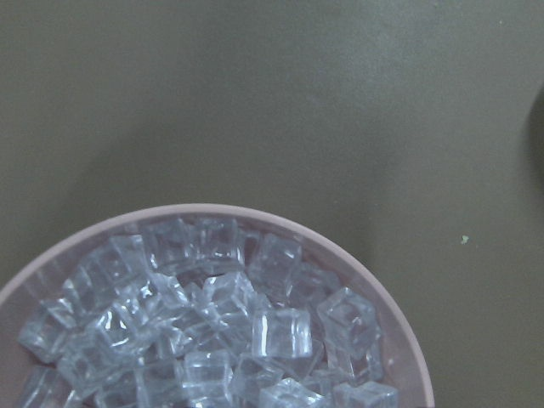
A grasp on the ice seen at (282,335) requires a jaw opening of about 2.8 cm.
The ice seen at (282,335) has a depth from the camera of 19.5 cm.
